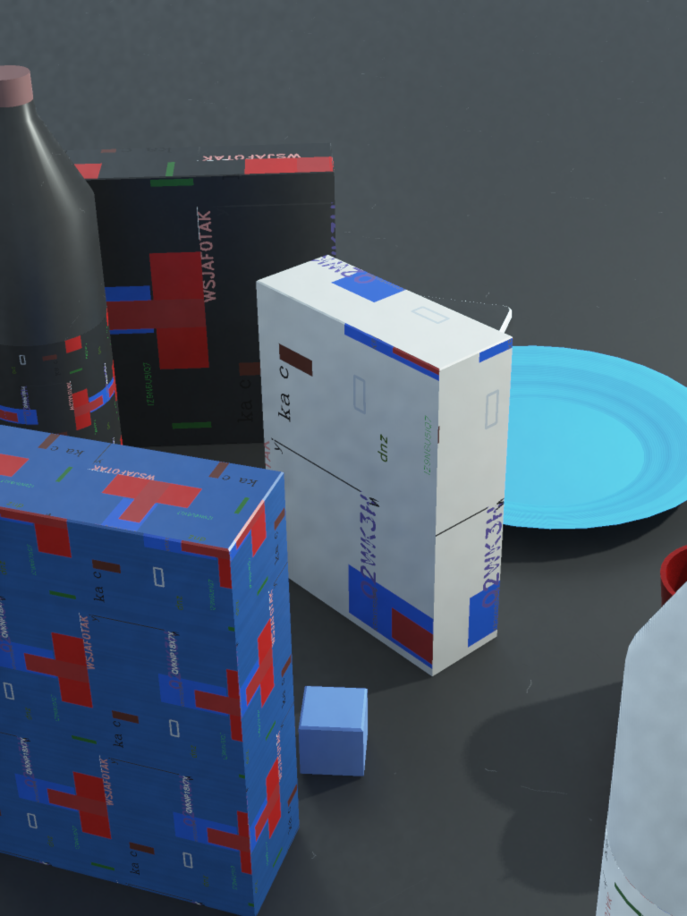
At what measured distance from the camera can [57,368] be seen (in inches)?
34.78

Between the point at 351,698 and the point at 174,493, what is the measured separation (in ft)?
0.701

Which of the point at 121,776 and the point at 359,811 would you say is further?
the point at 359,811

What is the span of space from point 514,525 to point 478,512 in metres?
0.134

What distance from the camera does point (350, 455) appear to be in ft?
2.689

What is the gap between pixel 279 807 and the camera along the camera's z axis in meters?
0.697

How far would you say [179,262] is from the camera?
991mm

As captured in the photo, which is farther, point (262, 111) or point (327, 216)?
point (262, 111)

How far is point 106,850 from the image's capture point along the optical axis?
0.697 m

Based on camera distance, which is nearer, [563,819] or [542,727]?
[563,819]

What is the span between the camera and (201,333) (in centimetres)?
102.0

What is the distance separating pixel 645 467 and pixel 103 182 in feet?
1.414

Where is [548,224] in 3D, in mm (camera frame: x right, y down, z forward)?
(206, -234, 1425)

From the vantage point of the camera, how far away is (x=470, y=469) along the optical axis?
0.783 m

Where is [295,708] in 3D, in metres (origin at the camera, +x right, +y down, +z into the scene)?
(-0.028, 0.144, 0.817)

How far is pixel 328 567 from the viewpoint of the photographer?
881 mm

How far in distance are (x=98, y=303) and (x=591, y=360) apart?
42.7 cm
